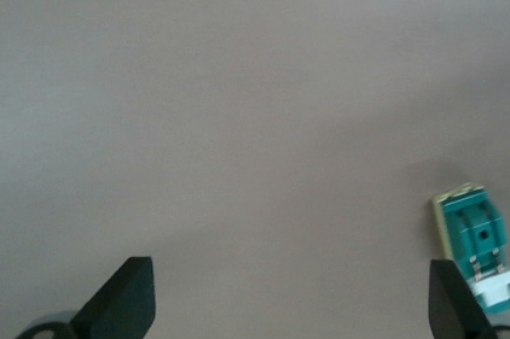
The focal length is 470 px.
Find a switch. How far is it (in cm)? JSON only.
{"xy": [476, 246], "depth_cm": 41.0}
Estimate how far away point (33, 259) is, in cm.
39.5
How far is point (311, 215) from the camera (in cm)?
43.3
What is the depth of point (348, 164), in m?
0.435
